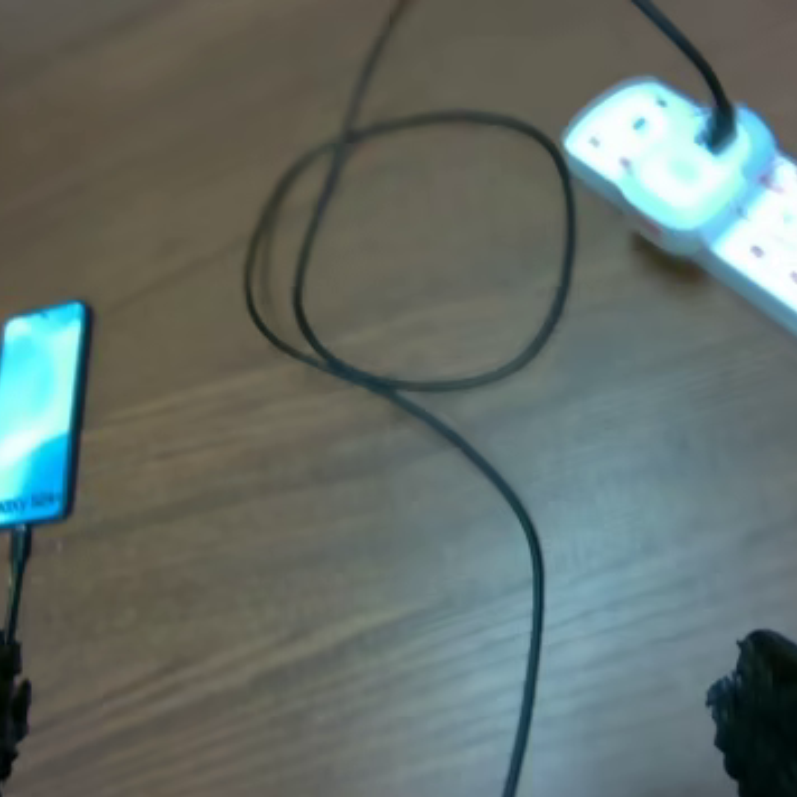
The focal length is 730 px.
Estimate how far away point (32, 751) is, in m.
0.418
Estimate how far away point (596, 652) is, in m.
0.337
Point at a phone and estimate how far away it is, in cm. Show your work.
Location: (34, 433)
Edge pixels: (22, 522), (44, 310)
Size in the image = √((44 − 22)² + (522 − 310)²) = 213 px
Real size ≈ 15.4 cm
Depth = focal length × real size / size in the image = 730 × 15.4 / 213 = 52.8 cm
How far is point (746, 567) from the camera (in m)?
0.328
